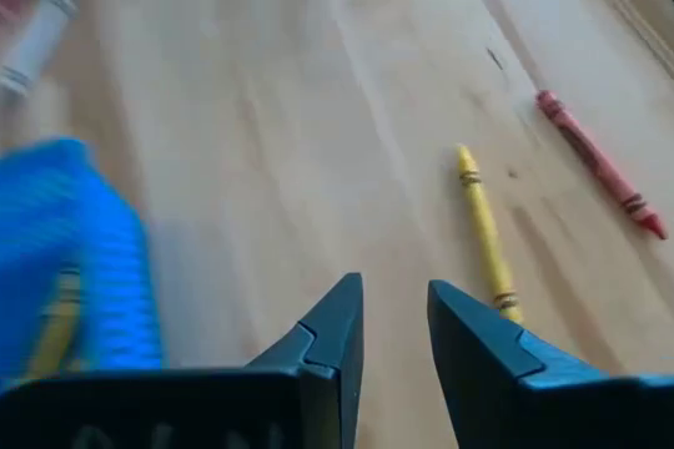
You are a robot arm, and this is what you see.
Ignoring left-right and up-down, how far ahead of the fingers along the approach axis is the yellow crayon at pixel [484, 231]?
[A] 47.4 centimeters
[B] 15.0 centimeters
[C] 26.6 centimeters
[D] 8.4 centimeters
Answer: D
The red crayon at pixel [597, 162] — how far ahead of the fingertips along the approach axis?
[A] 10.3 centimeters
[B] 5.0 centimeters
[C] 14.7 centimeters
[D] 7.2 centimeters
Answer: A
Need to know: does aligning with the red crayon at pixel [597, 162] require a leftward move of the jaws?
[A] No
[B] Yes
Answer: A
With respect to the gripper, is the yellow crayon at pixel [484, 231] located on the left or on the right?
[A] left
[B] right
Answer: B
